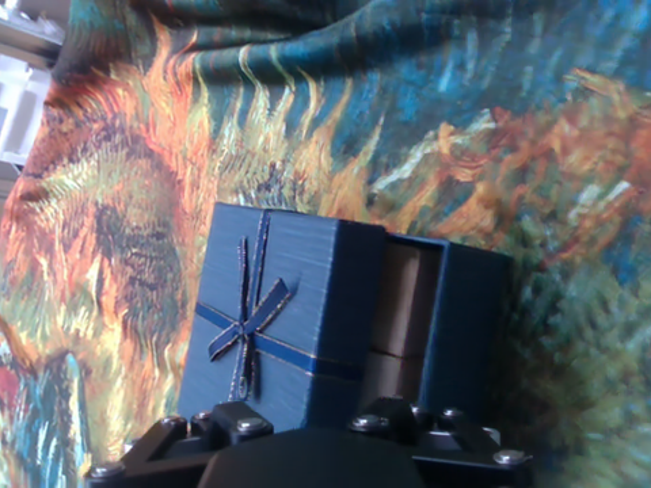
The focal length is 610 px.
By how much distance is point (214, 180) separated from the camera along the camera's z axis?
524mm

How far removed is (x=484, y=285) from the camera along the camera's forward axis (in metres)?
0.335

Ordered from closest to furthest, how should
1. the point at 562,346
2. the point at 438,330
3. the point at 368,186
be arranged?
the point at 438,330, the point at 562,346, the point at 368,186

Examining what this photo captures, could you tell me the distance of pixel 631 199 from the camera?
1.036 feet

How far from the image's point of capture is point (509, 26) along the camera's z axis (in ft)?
1.188

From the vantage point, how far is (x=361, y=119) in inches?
16.98

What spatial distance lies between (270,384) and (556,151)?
0.204 meters

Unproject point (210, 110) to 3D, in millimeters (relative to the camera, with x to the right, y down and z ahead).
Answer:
(-101, -118, 538)

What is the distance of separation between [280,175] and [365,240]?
0.179 m

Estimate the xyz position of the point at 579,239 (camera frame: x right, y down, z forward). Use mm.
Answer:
(135, -3, 328)

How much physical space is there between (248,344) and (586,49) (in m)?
0.250

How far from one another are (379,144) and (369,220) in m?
0.053

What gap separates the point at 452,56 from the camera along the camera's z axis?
38.9cm

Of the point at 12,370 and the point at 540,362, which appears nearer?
the point at 540,362

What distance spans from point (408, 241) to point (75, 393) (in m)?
0.448

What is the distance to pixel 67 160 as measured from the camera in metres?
0.667

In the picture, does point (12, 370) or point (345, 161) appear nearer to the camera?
point (345, 161)

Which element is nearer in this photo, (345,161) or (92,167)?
(345,161)

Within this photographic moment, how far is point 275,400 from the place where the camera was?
331mm

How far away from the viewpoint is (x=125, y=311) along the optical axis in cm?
58.2

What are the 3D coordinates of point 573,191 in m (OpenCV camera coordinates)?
(0.134, -0.028, 0.335)

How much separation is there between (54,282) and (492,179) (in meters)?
0.507

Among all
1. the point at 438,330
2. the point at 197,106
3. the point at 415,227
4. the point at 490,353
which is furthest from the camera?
the point at 197,106
